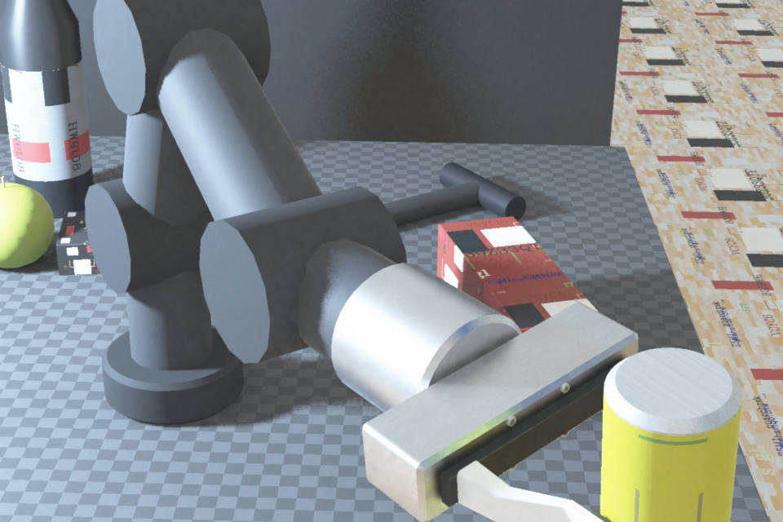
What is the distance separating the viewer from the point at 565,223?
50.83 inches

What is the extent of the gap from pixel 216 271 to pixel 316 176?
27.28 inches

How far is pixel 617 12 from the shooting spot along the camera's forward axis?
5.256ft

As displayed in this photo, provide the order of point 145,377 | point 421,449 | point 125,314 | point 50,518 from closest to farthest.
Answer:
point 421,449 → point 50,518 → point 145,377 → point 125,314

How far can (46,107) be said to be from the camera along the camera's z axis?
123.7 centimetres

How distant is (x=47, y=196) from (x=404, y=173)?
1.226 feet

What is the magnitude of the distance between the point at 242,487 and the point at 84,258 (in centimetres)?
36.7

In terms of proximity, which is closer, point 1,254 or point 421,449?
point 421,449

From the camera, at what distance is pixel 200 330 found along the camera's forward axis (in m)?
0.955

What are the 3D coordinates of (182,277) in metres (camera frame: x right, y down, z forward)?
(-0.148, 0.012, 0.927)

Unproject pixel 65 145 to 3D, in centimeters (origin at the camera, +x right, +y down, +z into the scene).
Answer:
(-31.4, -11.1, 126.0)

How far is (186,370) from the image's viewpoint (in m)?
0.955

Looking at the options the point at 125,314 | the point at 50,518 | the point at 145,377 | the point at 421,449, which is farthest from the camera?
the point at 125,314

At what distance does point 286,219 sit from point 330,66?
0.979 meters

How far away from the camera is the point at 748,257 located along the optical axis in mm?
3032

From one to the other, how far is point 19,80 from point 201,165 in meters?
0.544

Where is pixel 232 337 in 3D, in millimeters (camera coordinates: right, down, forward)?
(-87, 41, 712)

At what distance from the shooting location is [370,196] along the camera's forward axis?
2.348 ft

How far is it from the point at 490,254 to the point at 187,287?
0.849ft

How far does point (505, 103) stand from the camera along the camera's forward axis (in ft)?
5.432

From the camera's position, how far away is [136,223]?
2.911 feet

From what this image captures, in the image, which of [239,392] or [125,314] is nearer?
[239,392]

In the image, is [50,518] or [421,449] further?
[50,518]
